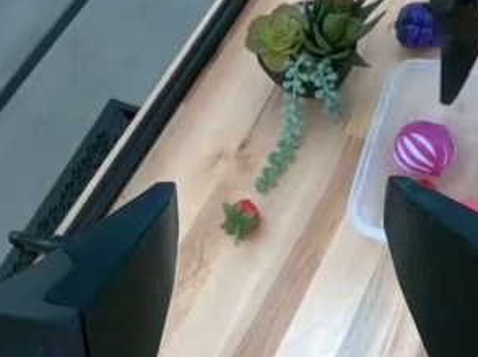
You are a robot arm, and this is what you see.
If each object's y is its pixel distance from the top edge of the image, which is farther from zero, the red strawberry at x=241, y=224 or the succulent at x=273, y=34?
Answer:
the red strawberry
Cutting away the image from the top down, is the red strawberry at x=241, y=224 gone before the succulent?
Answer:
no
